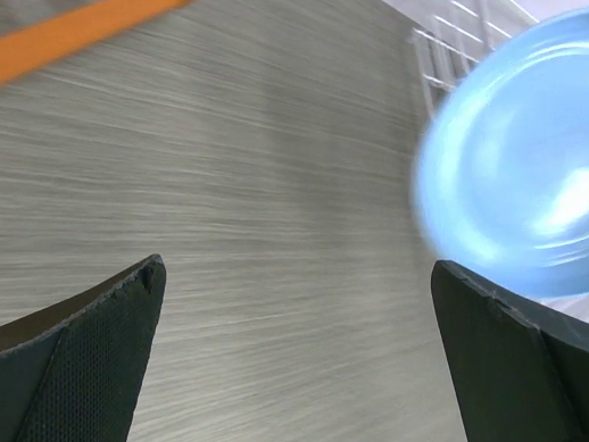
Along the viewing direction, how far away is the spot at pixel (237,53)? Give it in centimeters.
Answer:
37.0 centimeters
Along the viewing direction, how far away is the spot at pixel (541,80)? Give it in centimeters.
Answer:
26.8 centimeters
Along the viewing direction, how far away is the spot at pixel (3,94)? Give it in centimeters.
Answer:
25.0 centimeters
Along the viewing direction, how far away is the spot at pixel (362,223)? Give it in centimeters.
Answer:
44.6 centimeters
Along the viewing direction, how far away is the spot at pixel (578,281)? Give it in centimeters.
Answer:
30.7 centimeters
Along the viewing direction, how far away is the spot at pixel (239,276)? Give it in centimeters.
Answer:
33.8 centimeters
